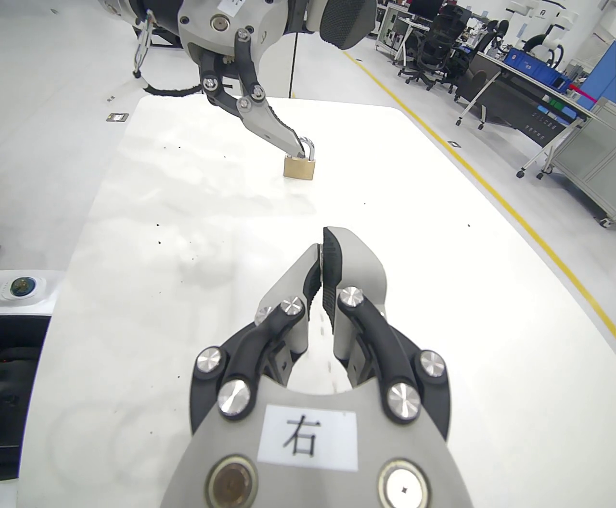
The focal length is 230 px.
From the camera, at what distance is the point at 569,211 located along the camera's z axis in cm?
201.0

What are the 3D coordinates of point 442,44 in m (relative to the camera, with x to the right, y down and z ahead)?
(2.001, -3.067, 3.423)

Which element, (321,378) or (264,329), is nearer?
(264,329)

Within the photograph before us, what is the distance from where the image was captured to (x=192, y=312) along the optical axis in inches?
8.12

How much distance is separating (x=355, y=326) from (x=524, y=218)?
242.7 cm

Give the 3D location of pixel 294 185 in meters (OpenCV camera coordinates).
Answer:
(-0.027, -0.082, 0.342)

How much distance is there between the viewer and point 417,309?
0.245 meters

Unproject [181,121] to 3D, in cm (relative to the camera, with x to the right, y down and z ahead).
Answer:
(-24.6, -22.0, 41.2)

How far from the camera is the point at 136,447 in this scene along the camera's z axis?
0.463 ft

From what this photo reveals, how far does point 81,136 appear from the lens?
1484 mm

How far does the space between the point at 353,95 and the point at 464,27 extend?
7.542 ft

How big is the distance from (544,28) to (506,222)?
4.363 meters

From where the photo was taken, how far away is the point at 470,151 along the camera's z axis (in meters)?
2.439

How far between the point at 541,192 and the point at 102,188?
3146mm

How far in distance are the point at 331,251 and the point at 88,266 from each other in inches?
10.43

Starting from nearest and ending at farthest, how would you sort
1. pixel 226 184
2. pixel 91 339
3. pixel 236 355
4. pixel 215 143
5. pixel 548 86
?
pixel 236 355 → pixel 91 339 → pixel 226 184 → pixel 215 143 → pixel 548 86

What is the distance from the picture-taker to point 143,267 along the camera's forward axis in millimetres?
226

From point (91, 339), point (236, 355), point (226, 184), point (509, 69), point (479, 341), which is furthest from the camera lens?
point (509, 69)

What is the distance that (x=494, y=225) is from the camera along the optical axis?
1.198ft

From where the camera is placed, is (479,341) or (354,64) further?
(354,64)

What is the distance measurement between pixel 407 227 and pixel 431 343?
0.158 meters

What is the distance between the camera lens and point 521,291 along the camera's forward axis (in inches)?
11.22

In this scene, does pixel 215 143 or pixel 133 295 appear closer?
pixel 133 295
